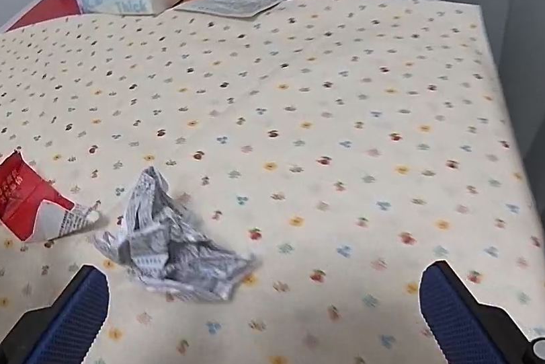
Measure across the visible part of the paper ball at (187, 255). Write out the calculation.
Actual size ≈ 7.1 cm
Edges: (124, 207), (233, 290)
Size in the image = √((233 − 124)² + (290 − 207)²) = 137 px
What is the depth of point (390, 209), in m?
0.242
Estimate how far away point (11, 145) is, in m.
0.328
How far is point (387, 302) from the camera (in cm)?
20.0
